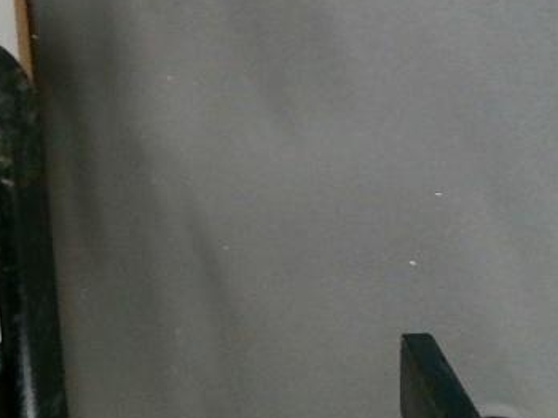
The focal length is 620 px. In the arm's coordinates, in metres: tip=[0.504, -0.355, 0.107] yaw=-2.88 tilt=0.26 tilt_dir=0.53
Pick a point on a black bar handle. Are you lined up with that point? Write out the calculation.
Black bar handle: at (16, 279)
Spot straight below the gripper: (303, 242)
Gap right in the image ≈ -0.025 m
Gap up in the image ≈ 0.043 m, after correcting for the viewing angle (in raw pixels, the point is below the landing spot)
Image right, in the arm's axes = (cos(yaw), sin(yaw)) = (cos(-2.88), sin(-2.88)) = (-0.966, -0.259)
Image up, in the arm's axes = (-sin(yaw), cos(yaw)) = (0.259, -0.966)
Move = gap right × image right + gap up × image up = -0.025 × (-0.966, -0.259) + 0.043 × (0.259, -0.966) = (0.035, -0.035) m
Target = tip + move = (0.504, -0.355) + (0.035, -0.035) = (0.539, -0.390) m
Distance to move = √(0.035² + (-0.035)²) = 0.049 m
Lined up (within 0.02 m)? 0.049 ≥ 0.02, so no
